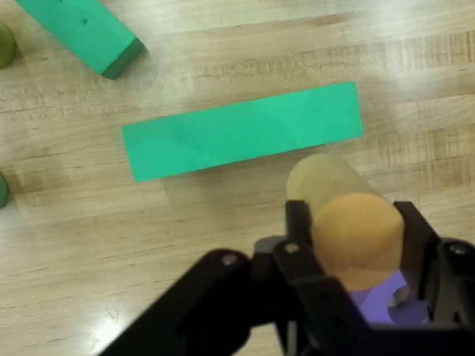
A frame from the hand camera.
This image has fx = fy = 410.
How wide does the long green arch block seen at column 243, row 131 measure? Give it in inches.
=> about 1.4 inches
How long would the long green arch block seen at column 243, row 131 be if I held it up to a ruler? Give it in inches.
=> about 5.9 inches
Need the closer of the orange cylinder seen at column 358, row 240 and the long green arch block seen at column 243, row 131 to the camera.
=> the orange cylinder
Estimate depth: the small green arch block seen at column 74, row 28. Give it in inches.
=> about 10.8 inches
